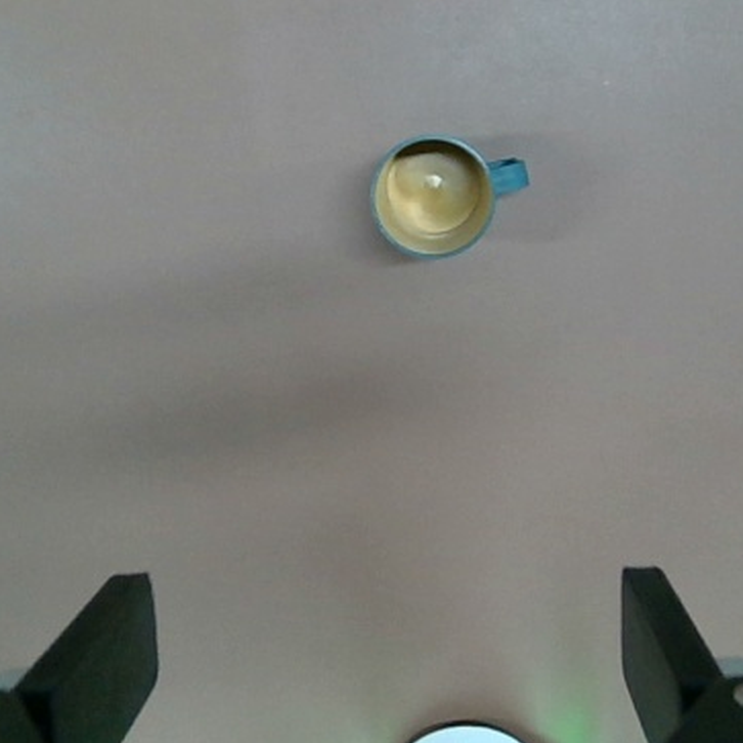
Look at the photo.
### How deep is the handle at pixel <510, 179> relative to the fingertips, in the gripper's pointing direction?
42.9 cm or so.

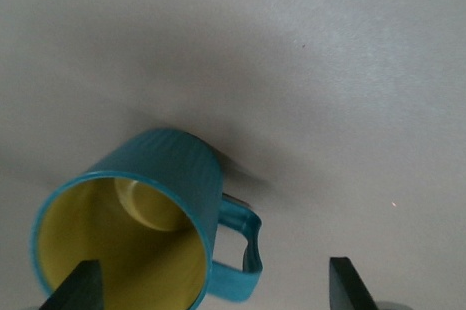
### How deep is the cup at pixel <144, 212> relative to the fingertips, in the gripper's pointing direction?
9.5 cm or so.

